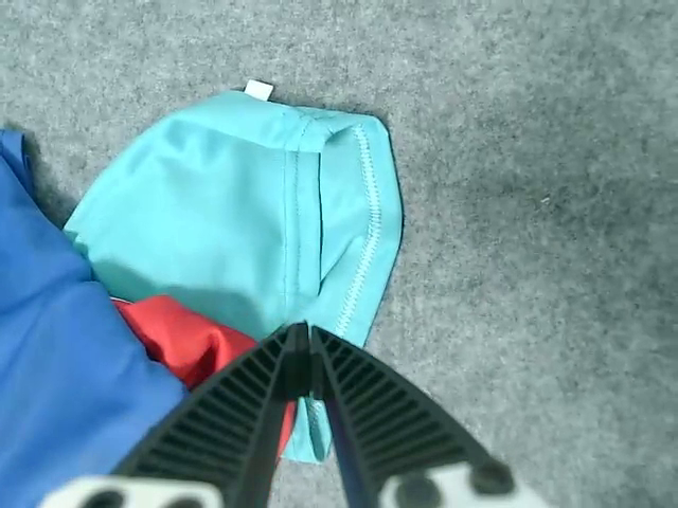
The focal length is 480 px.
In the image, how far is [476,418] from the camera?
22.1cm

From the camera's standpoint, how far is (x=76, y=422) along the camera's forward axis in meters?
0.185

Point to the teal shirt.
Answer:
(244, 212)

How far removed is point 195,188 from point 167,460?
15.1cm

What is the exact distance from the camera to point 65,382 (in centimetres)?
19.0

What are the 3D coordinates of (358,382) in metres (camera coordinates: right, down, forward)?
(0.006, 0.029, 0.105)

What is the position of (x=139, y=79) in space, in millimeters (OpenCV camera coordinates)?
(-91, -81, 232)

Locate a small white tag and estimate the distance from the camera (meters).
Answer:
(259, 88), 0.217 meters

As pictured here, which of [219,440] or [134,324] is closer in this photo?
[219,440]

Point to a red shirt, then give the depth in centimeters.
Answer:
(186, 338), 19.0 centimeters

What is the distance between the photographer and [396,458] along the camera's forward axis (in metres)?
0.083

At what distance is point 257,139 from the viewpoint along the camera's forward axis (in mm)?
215

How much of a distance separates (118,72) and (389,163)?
13.9 centimetres

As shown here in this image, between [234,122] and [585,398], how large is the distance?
0.649ft

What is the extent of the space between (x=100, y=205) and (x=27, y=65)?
87 millimetres

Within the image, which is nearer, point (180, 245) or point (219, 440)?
point (219, 440)

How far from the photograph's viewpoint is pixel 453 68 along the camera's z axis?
0.208 m

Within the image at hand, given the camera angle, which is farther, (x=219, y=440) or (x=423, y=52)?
(x=423, y=52)

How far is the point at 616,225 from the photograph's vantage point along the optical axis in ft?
0.690

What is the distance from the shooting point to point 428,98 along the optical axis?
21.0 centimetres

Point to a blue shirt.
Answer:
(54, 369)
